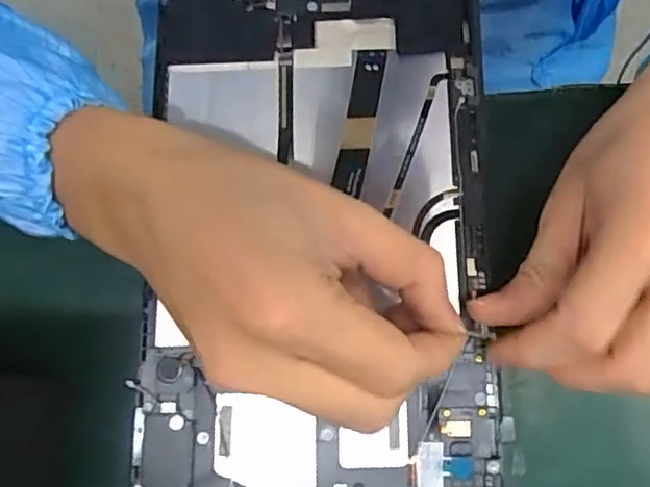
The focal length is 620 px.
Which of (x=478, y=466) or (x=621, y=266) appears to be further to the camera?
(x=478, y=466)

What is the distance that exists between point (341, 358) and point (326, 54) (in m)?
0.160

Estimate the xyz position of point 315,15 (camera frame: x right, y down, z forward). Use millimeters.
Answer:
(-4, -109, 291)

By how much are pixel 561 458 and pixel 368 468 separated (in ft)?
0.364

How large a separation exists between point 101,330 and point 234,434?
0.366ft

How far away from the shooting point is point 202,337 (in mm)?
201

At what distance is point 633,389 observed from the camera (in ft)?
0.682

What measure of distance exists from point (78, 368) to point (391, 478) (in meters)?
0.172

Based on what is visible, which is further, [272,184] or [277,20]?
[277,20]

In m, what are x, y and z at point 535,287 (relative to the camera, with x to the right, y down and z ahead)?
(0.082, 0.017, 0.233)

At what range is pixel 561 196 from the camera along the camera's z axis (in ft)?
0.784

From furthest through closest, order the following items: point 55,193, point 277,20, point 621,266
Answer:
point 277,20 > point 55,193 > point 621,266

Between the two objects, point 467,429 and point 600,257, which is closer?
point 600,257

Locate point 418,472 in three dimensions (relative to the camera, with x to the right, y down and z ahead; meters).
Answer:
(0.039, 0.092, 0.254)

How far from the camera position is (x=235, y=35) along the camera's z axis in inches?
11.71

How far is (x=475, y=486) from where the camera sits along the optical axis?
24.9 centimetres

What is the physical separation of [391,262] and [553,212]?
72mm

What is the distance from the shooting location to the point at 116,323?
0.342 metres

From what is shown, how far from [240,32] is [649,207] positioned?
200mm

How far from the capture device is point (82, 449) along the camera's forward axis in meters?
0.318

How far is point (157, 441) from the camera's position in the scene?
0.885 feet

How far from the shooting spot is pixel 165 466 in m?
0.267

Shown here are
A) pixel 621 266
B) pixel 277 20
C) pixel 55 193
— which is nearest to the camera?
pixel 621 266
